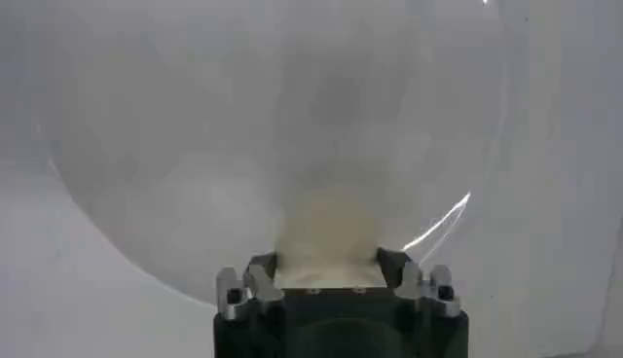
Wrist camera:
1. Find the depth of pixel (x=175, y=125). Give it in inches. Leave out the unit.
8
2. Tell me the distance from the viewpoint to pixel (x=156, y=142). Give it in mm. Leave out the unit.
208
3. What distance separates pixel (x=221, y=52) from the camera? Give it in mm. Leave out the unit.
208
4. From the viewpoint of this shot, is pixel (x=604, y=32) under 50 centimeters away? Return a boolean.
true
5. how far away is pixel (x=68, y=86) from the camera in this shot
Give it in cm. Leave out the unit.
19
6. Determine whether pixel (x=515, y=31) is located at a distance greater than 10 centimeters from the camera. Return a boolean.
true
